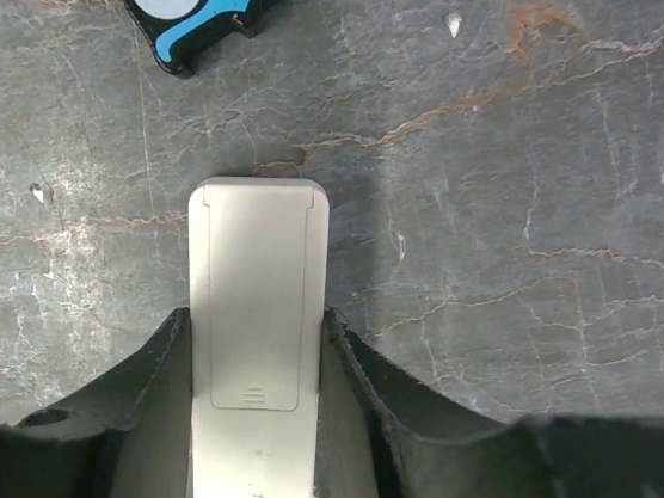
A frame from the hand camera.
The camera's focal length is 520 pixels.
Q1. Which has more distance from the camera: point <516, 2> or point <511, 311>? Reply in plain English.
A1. Point <511, 311> lies farther out.

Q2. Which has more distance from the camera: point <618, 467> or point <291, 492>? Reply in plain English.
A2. Point <291, 492> lies farther out.

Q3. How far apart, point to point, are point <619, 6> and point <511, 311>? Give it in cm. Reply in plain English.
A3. I'd say 8.6 cm.

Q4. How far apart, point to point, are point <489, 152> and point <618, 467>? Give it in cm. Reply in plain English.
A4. Straight line: 12.6 cm.

